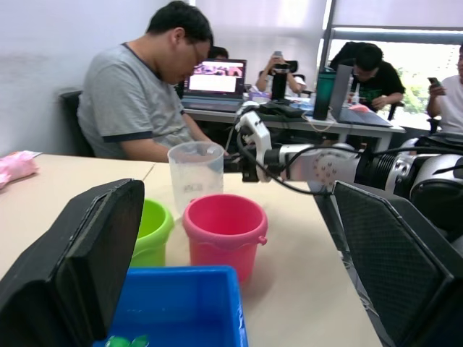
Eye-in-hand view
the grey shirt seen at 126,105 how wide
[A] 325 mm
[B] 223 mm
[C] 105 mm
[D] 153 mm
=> A
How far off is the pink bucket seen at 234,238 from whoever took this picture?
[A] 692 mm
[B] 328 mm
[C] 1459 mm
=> B
